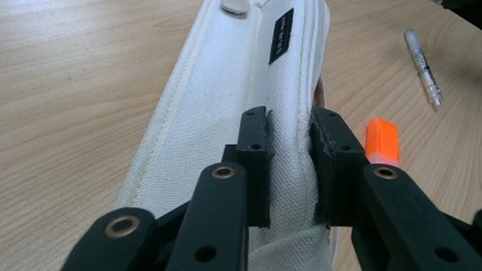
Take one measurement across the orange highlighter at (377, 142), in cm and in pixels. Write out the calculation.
Real size ≈ 2.4 cm
Opposite edges: (366, 142), (398, 142)
Size in the image = 398 - 366 = 32 px
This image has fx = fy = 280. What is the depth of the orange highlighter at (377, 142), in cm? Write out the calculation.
Depth = focal length * real size / size in the image = 280 * 2.4 / 32 = 21.0 cm
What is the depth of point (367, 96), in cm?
26.5
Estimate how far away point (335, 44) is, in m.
0.30
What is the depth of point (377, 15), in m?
0.38
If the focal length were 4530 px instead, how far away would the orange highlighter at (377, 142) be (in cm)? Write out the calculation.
Depth = focal length * real size / size in the image = 4530 * 2.4 / 32 = 339.8 cm
